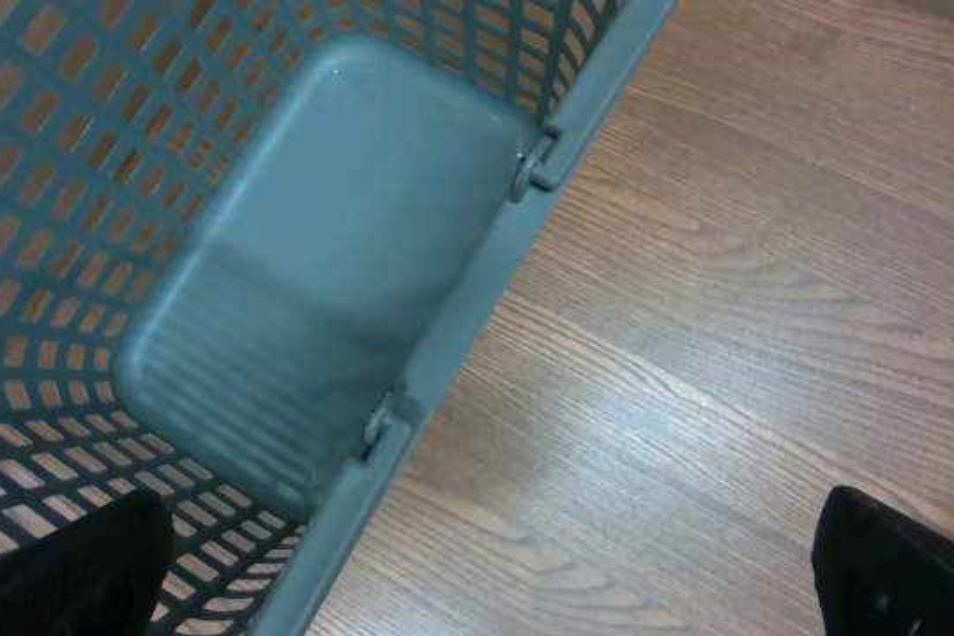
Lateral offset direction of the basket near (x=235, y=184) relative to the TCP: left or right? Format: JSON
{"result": "left"}

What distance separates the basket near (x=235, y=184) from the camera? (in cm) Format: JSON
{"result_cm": 47.0}

